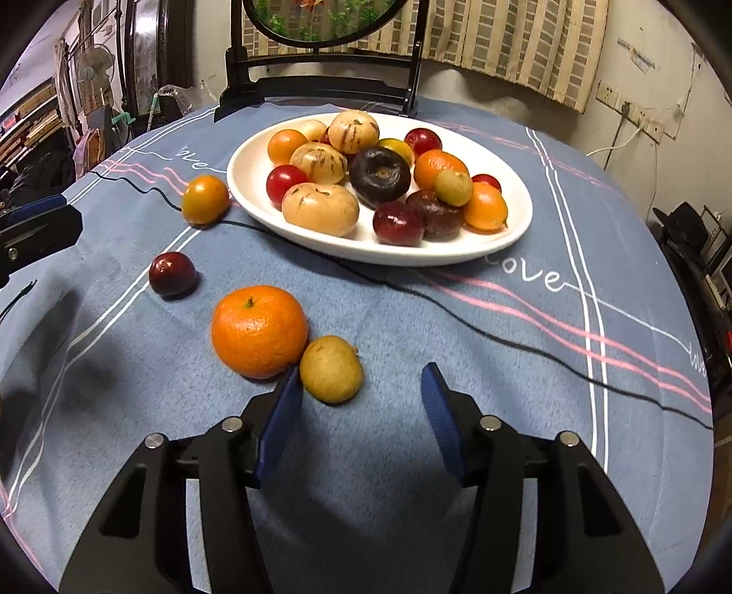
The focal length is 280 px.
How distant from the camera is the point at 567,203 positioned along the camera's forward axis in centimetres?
24.3

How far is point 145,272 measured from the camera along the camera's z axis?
163mm

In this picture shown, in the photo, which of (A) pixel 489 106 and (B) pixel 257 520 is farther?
(A) pixel 489 106

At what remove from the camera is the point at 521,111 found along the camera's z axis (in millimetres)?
735

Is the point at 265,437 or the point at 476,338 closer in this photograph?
the point at 265,437

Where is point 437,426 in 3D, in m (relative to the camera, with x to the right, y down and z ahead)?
(0.027, 0.047, 0.094)

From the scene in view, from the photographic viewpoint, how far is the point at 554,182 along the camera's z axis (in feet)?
0.886

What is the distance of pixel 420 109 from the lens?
1.381 ft

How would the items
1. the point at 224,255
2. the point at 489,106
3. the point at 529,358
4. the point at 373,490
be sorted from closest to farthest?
the point at 373,490
the point at 529,358
the point at 224,255
the point at 489,106

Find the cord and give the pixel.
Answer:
(503, 341)

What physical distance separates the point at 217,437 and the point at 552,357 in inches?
6.44

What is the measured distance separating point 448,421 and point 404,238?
0.111 m

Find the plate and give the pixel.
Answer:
(256, 205)

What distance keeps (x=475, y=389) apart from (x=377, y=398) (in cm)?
4.6

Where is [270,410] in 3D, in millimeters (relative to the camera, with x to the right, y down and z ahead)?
(-30, 36, 83)

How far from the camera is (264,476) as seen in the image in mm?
63

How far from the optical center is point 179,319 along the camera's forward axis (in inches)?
5.58

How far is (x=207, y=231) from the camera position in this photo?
192 millimetres

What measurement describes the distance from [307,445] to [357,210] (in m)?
0.129
